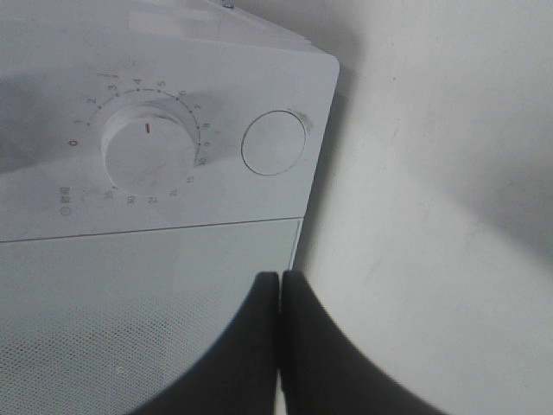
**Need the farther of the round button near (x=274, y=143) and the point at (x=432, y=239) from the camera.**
the round button near (x=274, y=143)

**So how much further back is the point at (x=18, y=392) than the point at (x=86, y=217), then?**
around 3.0 centimetres

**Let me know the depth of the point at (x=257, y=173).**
around 22.3 centimetres

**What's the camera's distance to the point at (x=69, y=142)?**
around 17.9 centimetres

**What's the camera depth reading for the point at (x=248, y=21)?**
around 27.3 centimetres

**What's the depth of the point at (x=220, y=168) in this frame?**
around 21.3 centimetres

